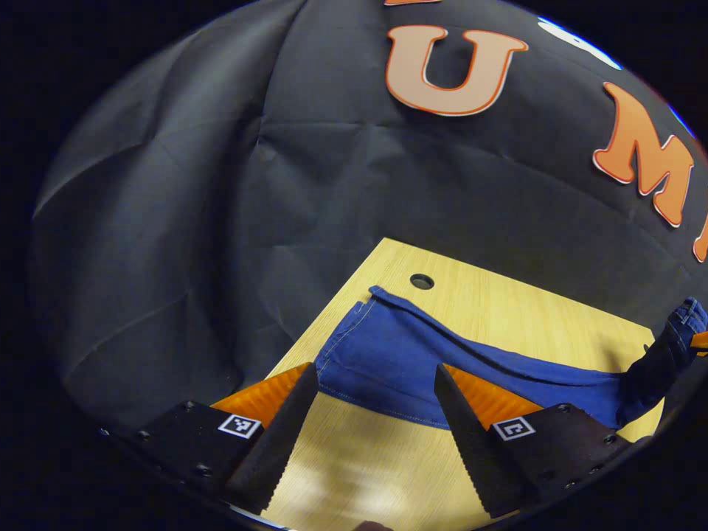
**Which is the more faraway one, point (294, 312) or point (434, 134)?**
Between point (294, 312) and point (434, 134), the object deeper in the scene is point (294, 312).

**Guess how far point (525, 125) is from the lens.**
In camera coordinates, point (525, 125) has a depth of 7.3 in.

**At what distance from the camera does point (241, 262) appear?**
Looking through the camera, point (241, 262) is about 20.8 in away.

**I'd like the distance from the camera to point (283, 302).**
The range from the camera to point (283, 302) is 23.9 in.

**In terms of depth, which comes first from the camera: point (245, 239) or point (418, 136)?**
The nearer to the camera, of point (245, 239) and point (418, 136), is point (418, 136).

**Estimate the real-world distance between point (418, 136) and point (245, 239).**
Point (245, 239) lies at a distance from point (418, 136) of about 16.6 in.

